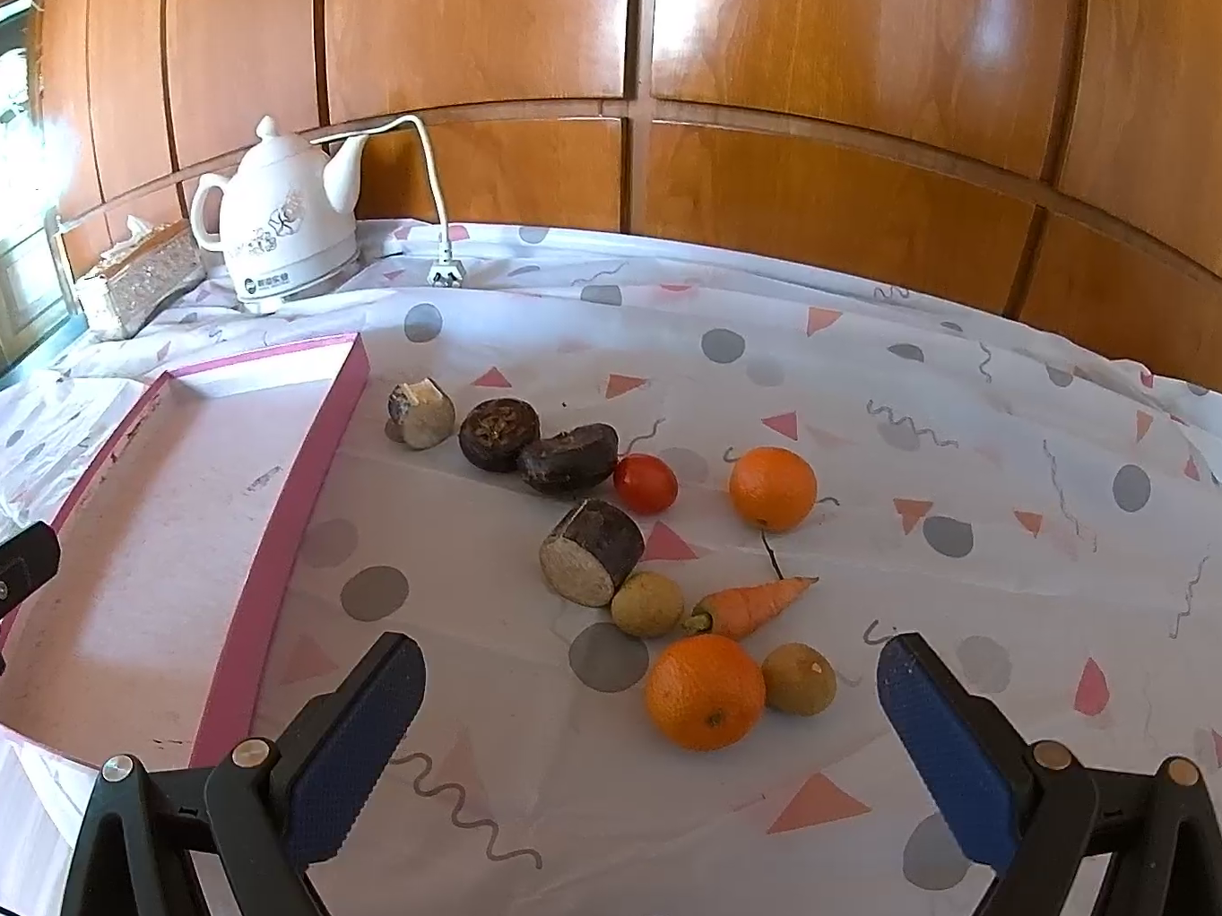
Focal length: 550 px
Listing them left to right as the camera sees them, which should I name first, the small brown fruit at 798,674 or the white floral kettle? the white floral kettle
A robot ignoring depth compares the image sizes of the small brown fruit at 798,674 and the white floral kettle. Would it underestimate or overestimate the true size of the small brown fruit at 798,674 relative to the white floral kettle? overestimate
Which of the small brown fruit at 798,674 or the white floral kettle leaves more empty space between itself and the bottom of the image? the white floral kettle
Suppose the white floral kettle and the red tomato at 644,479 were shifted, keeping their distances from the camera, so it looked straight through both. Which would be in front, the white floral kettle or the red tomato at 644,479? the red tomato
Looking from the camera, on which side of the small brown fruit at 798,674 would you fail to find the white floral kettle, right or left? right
